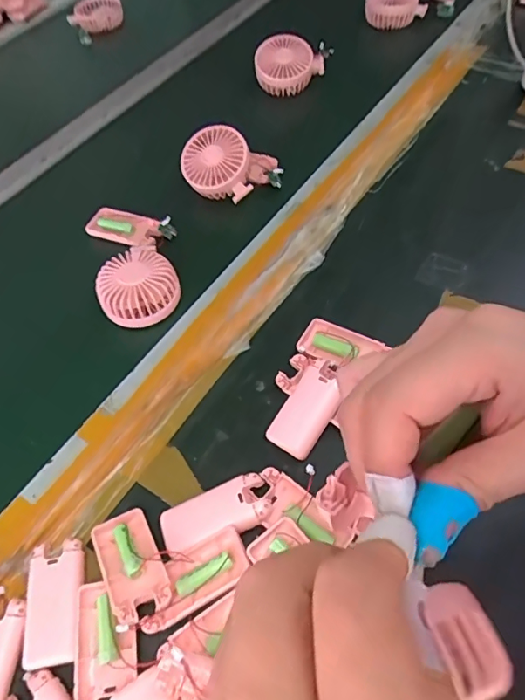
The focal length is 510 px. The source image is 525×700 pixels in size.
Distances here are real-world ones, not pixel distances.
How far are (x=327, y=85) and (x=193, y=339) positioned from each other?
605 millimetres

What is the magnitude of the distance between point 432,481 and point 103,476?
374 millimetres

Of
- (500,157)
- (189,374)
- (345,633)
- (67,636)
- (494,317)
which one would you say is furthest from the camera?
(500,157)

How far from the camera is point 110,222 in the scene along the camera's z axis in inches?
25.25

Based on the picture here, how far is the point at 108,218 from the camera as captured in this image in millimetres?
647

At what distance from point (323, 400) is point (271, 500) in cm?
10.2

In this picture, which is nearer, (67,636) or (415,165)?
(67,636)

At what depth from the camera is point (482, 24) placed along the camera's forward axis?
77.9cm

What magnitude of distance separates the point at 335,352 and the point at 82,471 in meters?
0.27

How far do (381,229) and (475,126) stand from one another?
19.1 centimetres

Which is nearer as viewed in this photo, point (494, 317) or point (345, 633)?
point (345, 633)

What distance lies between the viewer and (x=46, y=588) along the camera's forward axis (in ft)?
1.35

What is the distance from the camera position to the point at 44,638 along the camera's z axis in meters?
0.40

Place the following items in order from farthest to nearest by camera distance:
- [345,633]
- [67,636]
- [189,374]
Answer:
[189,374], [67,636], [345,633]

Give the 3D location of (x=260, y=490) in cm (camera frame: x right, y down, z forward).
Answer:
(-0.2, 12.3, 44.8)

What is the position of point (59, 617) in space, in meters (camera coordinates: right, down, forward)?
(-0.160, 0.211, 0.402)

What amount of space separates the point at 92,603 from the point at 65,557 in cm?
4.4

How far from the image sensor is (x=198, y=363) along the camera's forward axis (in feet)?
1.74

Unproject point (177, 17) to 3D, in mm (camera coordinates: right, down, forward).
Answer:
(-186, -728, 1112)

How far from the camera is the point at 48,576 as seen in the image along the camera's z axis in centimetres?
41.6

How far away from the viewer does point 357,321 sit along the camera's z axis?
0.61m

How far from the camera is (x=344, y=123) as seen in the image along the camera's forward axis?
3.135 feet

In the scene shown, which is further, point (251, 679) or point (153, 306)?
point (153, 306)
